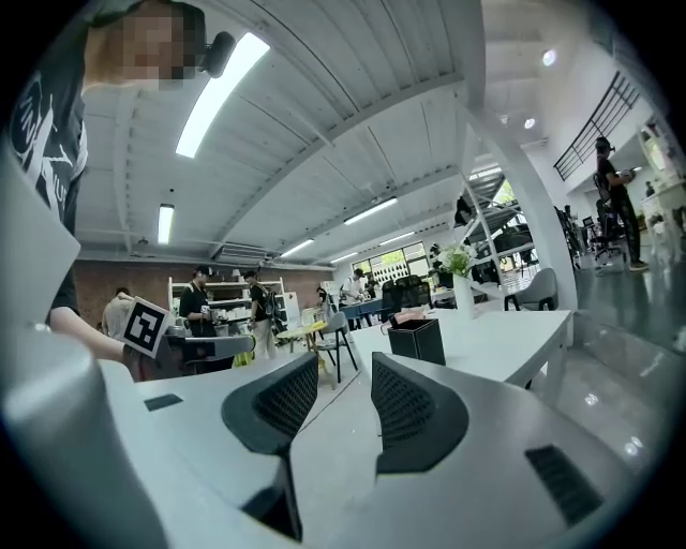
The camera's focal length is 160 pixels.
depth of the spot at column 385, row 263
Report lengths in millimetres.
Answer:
approx. 4495 millimetres
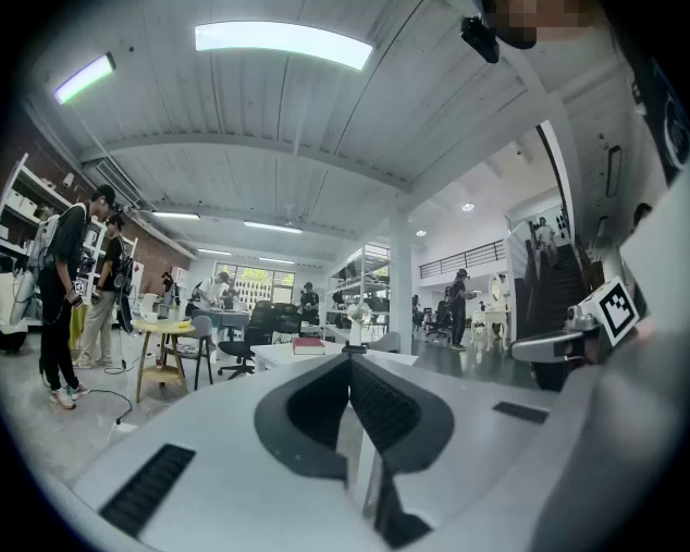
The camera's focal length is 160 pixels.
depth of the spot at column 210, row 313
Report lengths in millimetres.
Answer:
approx. 2218 millimetres
